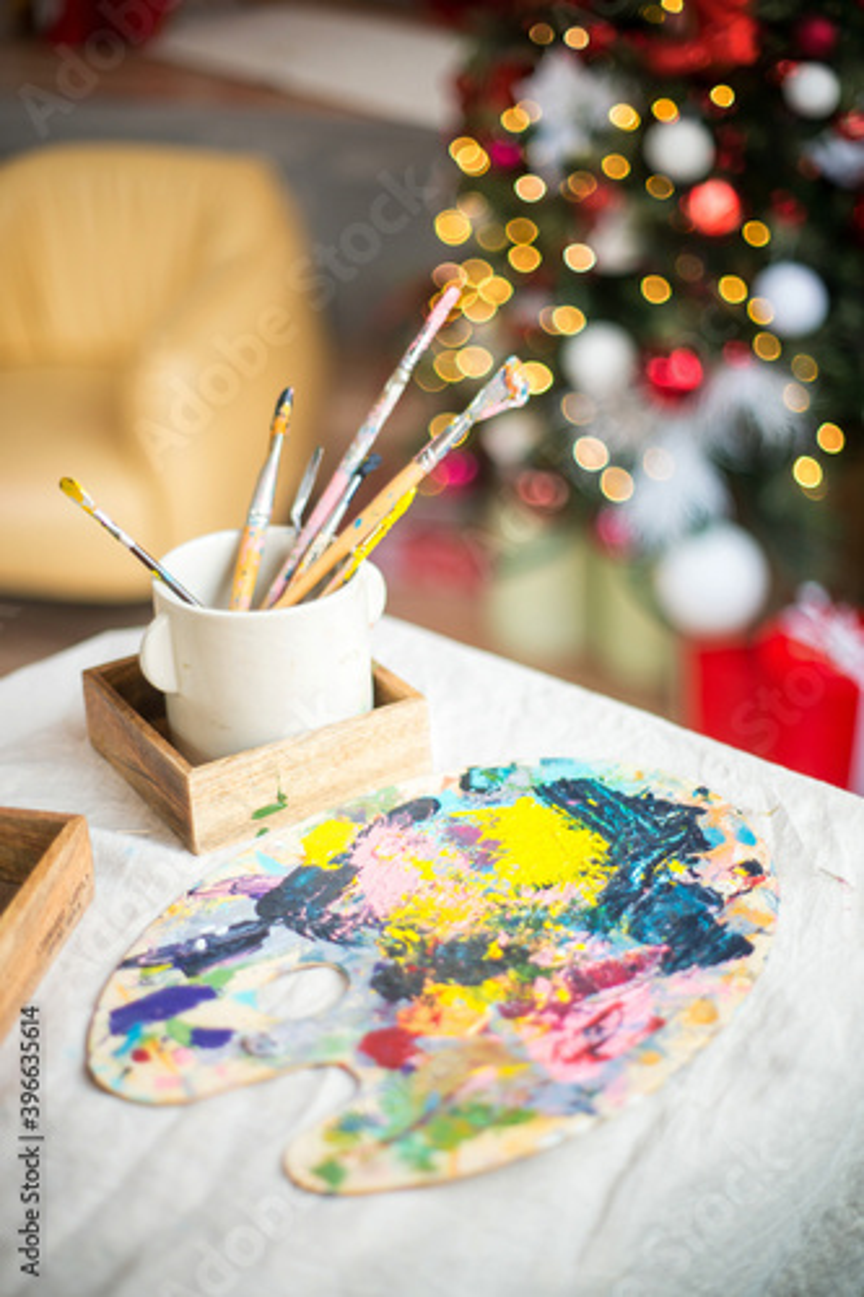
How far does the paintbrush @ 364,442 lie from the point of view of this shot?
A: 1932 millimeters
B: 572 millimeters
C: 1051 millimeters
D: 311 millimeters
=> C
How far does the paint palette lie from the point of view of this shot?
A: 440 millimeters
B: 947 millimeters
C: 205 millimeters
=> B
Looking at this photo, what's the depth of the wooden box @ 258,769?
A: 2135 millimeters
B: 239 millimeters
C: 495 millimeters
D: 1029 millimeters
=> D
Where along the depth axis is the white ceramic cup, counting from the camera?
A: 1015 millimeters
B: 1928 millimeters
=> A
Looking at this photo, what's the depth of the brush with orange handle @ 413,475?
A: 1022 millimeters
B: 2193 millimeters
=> A
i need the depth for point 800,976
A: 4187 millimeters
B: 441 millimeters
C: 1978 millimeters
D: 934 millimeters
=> D
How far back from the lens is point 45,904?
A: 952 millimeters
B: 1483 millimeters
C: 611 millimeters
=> A
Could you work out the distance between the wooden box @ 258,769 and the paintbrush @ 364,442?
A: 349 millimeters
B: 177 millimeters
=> B
